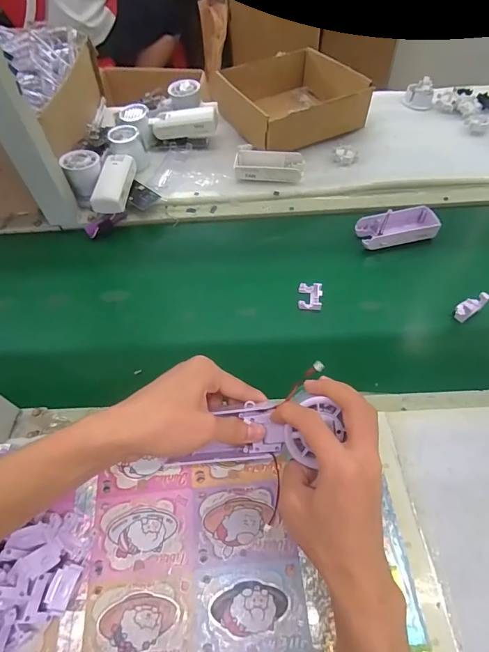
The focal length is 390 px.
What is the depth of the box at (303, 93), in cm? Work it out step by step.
Edges: (226, 120), (368, 79)
True span ≈ 26.8 cm
Span in the image = sqrt((368 - 226)^2 + (120 - 79)^2) = 148 px
Depth = focal length * true span / span in the image = 390 * 26.8 / 148 = 70.6 cm
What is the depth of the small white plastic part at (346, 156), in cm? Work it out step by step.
Edges: (333, 156), (357, 156)
True span ≈ 4.0 cm
Span in the image = 357 - 333 = 24 px
Depth = focal length * true span / span in the image = 390 * 4.0 / 24 = 65.0 cm
